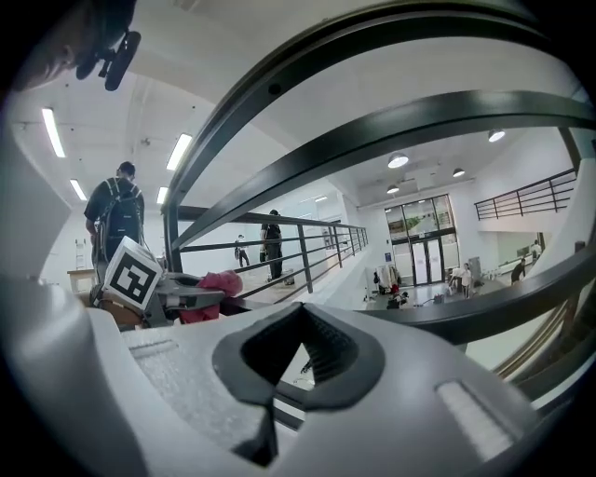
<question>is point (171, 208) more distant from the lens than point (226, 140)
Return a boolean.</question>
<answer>True</answer>
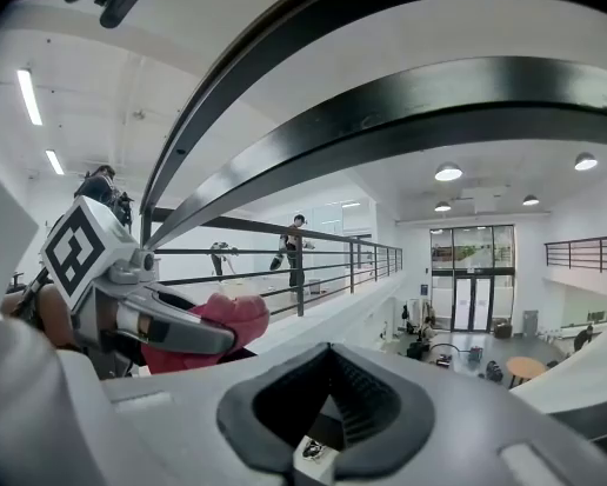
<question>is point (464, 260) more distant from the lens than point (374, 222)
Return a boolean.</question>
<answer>True</answer>
